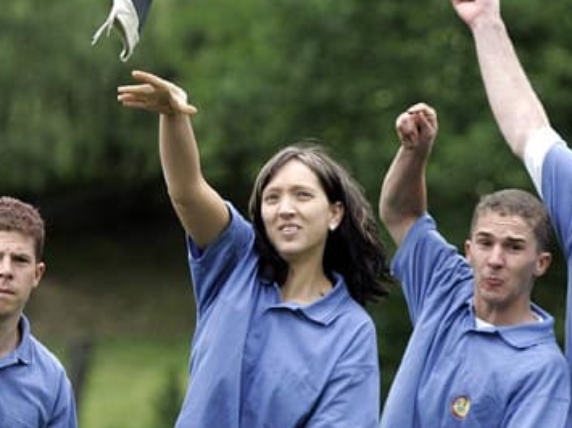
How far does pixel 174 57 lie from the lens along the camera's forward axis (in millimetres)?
47438

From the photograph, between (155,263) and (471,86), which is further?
(155,263)

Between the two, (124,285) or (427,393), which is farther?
(124,285)

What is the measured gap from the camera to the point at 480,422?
43.8 ft

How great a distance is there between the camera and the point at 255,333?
44.0ft

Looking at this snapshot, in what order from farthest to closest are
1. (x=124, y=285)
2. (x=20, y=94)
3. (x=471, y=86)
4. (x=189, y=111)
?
1. (x=124, y=285)
2. (x=20, y=94)
3. (x=471, y=86)
4. (x=189, y=111)

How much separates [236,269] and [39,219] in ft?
2.33

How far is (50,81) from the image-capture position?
162 ft

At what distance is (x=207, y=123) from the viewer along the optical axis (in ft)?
132

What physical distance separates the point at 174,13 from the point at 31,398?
3426cm

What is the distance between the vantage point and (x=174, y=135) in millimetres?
13079

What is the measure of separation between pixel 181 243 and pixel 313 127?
29.3 m

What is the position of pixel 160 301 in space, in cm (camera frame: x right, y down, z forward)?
(-187, 131, 6571)

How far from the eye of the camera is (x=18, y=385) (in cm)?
1377

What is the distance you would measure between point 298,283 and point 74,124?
3794 centimetres

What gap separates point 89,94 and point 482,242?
1480 inches

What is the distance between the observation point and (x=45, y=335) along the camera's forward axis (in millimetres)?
58530

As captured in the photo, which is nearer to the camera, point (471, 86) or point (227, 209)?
point (227, 209)

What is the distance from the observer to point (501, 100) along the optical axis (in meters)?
14.2

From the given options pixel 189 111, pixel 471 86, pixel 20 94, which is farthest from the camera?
pixel 20 94

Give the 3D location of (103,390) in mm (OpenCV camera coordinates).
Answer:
(-2216, 2147, 53714)

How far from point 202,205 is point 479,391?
1.01 m

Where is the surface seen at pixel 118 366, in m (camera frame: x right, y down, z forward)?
(-2.17, 1.97, 57.12)
